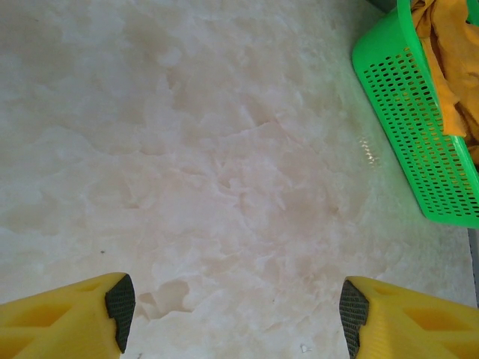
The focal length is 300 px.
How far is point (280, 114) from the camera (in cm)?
32.4
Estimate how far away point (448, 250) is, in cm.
49.5
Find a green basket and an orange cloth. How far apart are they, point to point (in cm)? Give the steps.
Green basket: at (390, 63), depth ≈ 36.2 cm
Orange cloth: at (450, 40), depth ≈ 36.5 cm
Difference in the image plane ≈ 8.2 cm
Depth difference = 36.5 - 36.2 = 0.3 cm
Straight-line distance = √(difference in the image plane² + depth difference²) = √(8.2² + 0.3²) = 8.2 cm
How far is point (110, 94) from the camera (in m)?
0.23
